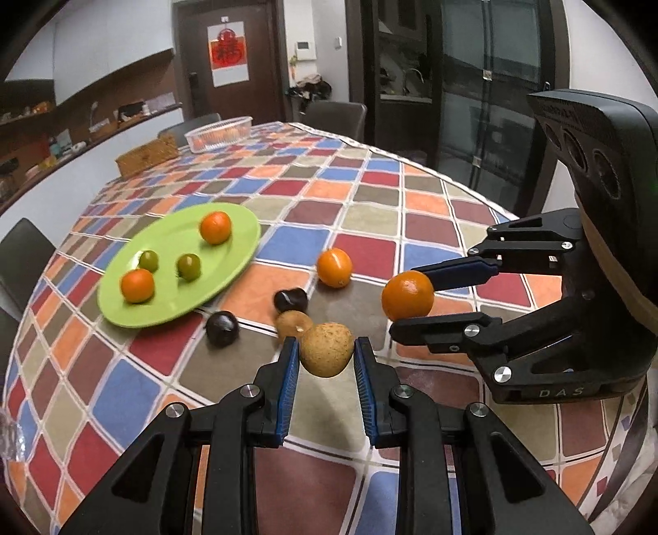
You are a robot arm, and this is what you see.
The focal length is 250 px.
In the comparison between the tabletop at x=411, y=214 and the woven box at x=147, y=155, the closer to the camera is the tabletop.
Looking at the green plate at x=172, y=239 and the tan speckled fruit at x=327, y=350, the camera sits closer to the tan speckled fruit.
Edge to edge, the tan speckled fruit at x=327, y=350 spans 2.5 centimeters.
